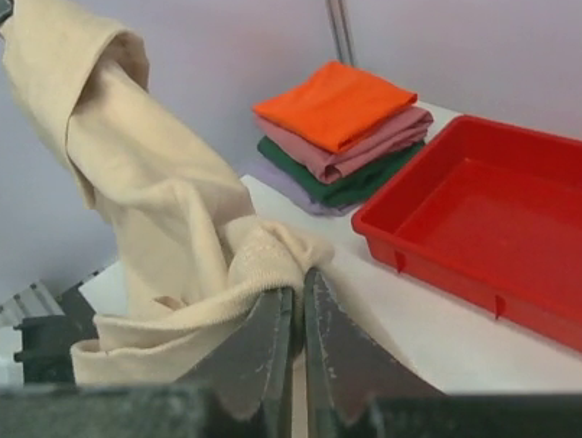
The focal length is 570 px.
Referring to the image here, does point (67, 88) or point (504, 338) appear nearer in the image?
point (67, 88)

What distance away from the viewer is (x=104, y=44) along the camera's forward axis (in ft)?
1.118

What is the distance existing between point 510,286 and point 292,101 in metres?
0.513

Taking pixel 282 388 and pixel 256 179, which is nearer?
pixel 282 388

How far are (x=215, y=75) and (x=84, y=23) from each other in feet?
2.184

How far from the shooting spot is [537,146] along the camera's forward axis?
80.5 centimetres

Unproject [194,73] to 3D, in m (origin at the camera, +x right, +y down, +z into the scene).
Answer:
(-0.169, -0.256, 0.982)

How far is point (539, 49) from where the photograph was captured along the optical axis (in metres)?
0.818

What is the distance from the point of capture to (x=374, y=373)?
79mm

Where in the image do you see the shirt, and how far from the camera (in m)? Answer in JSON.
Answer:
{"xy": [129, 181], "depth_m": 0.273}

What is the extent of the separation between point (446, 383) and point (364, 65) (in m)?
0.728

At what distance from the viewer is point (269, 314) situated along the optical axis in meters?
0.109

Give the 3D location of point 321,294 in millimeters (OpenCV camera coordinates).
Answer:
(7, 16, 120)

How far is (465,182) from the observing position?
0.869 m

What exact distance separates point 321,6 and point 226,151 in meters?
0.341

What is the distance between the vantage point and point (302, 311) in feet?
0.377

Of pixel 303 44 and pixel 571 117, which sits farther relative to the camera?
pixel 303 44

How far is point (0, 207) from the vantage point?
871 mm
